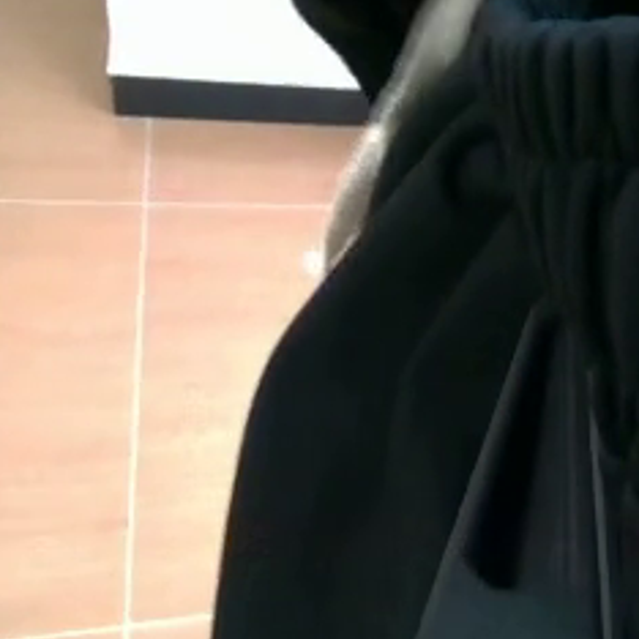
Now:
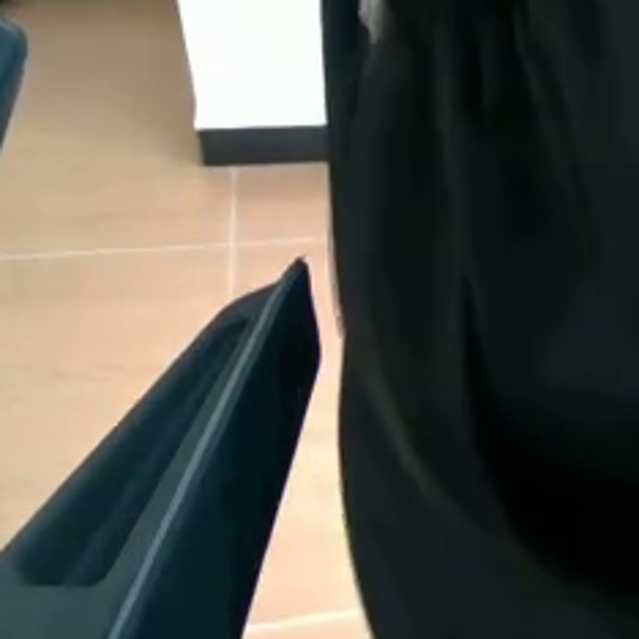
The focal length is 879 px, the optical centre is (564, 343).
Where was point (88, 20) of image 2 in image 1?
out of view
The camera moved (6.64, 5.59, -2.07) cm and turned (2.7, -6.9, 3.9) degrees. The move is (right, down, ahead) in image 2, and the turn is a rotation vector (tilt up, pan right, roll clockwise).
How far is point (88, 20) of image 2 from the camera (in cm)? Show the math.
Same point in image 1: out of view, so can't triangulate
Estimated depth ~ 204.7 cm
